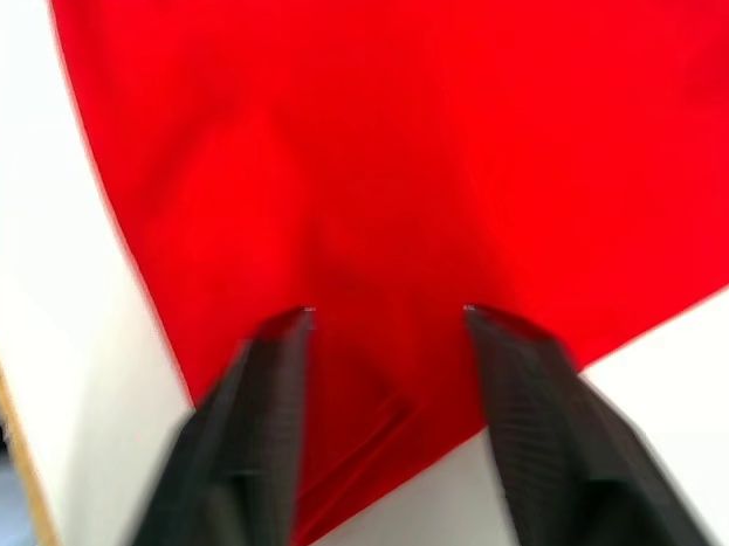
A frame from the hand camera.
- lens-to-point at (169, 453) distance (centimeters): 6.1
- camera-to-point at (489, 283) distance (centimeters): 9.6
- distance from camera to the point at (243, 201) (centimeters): 11.5
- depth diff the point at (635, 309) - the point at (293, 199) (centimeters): -2.2
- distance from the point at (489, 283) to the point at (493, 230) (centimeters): 1.2
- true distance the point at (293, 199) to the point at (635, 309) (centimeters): 7.9
